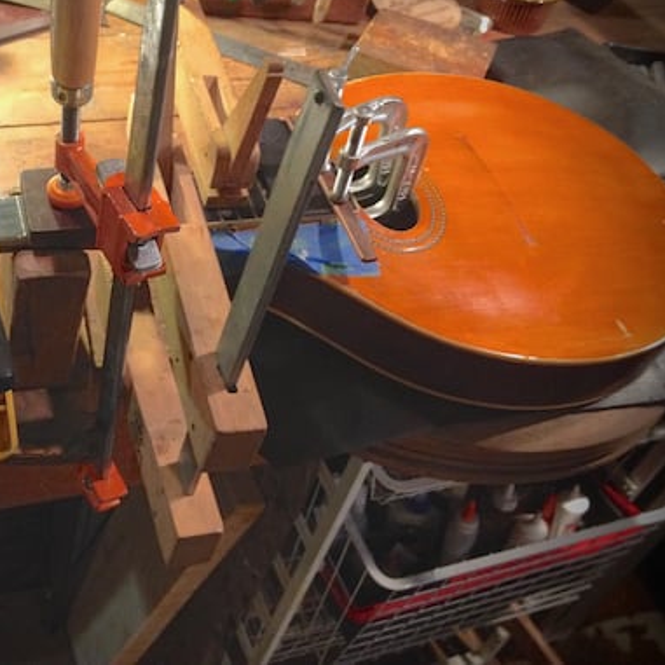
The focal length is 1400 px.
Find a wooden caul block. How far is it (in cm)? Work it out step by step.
Position in the image: (168, 452)
Edge pixels: (137, 313), (192, 562)
Size in pixels = √((192 − 137)² + (562 − 313)²) = 255 px
True size ≈ 17.7 cm
Distance from the camera = focal length × true size ÷ size in pixels = 1400 × 17.7 ÷ 255 = 97.2 cm
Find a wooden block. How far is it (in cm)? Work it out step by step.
Position in the image: (199, 335)
Edge pixels: (175, 157), (231, 468)
Size in pixels = √((231 − 175)² + (468 − 157)²) = 316 px
True size ≈ 20.6 cm
Distance from the camera = focal length × true size ÷ size in pixels = 1400 × 20.6 ÷ 316 = 91.3 cm
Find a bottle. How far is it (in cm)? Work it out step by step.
Position in the image: (461, 533)
Edge pixels: (447, 562), (475, 500)
Size in pixels = √((475 − 447)² + (562 − 500)²) = 68 px
True size ≈ 6.5 cm
Distance from the camera = focal length × true size ÷ size in pixels = 1400 × 6.5 ÷ 68 = 133.8 cm
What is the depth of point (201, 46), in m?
1.111
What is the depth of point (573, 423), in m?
1.046
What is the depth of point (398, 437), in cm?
101.0
